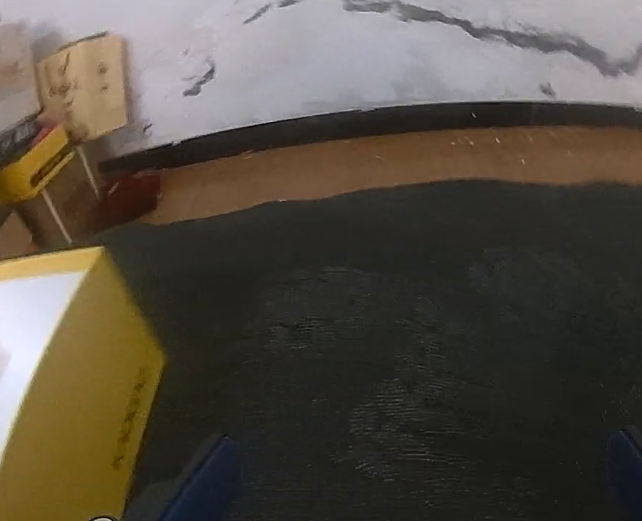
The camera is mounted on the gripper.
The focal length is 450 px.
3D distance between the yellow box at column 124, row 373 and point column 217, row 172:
1.4 m
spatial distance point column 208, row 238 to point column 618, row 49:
1.6 m
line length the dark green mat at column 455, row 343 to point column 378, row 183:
1.0 m
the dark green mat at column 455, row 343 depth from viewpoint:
0.3 m
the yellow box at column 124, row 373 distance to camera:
0.3 m
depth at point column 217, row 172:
1.6 m
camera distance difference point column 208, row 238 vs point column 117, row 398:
0.2 m
